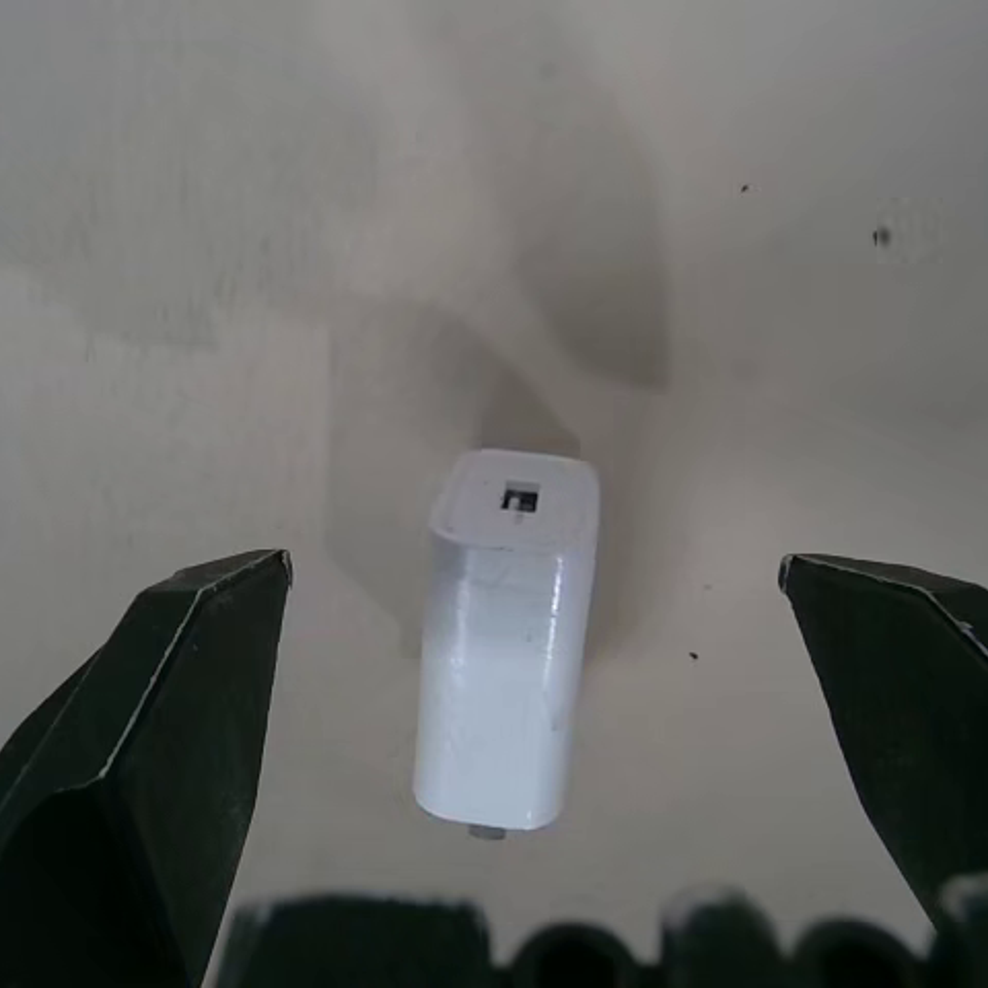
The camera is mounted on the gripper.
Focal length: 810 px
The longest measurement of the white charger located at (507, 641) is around 5.8 centimetres.
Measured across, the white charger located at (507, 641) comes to 2.4 centimetres.
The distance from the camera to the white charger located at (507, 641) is 11.6 centimetres.
